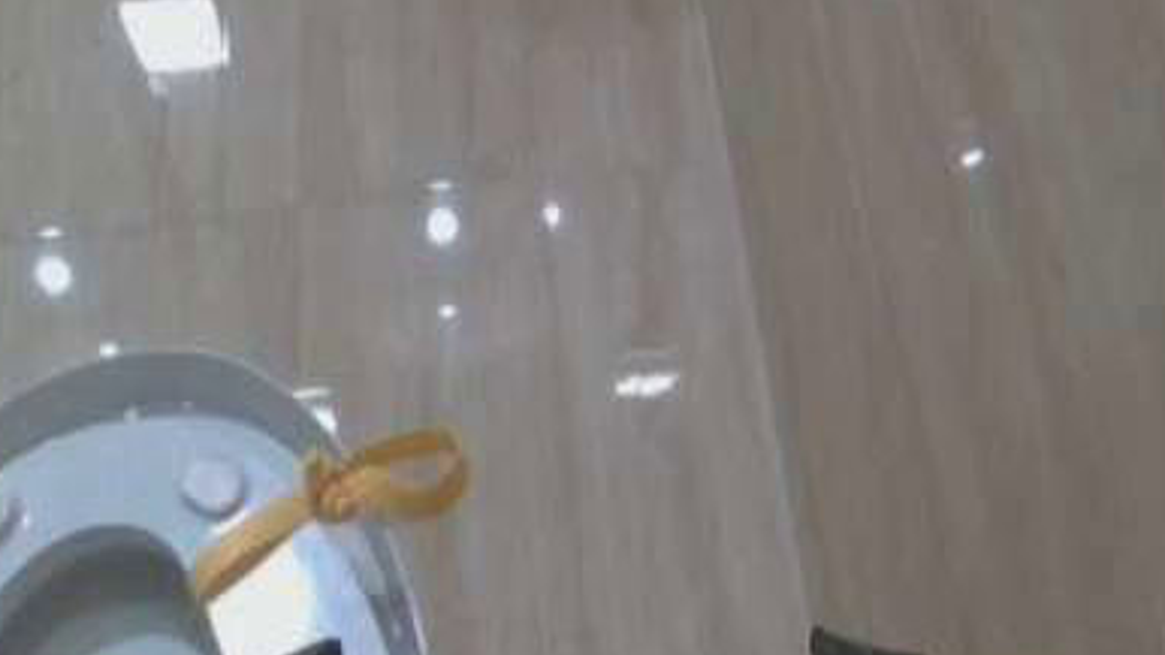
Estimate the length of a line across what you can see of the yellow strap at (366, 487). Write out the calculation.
Physical span ≈ 14.3 cm
Edge pixels: (209, 547), (460, 452)
Span in pixels = √((460 − 209)² + (547 − 452)²) = 268 px
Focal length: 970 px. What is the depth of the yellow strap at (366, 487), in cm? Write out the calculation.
Distance = focal length × physical span ÷ span in pixels = 970 × 14.3 ÷ 268 = 51.8 cm
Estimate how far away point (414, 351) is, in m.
0.858
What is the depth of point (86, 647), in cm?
53.9
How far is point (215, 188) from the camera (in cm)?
89.9
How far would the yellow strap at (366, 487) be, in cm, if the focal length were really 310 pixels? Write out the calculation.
Distance = focal length × physical span ÷ span in pixels = 310 × 14.3 ÷ 268 = 16.5 cm
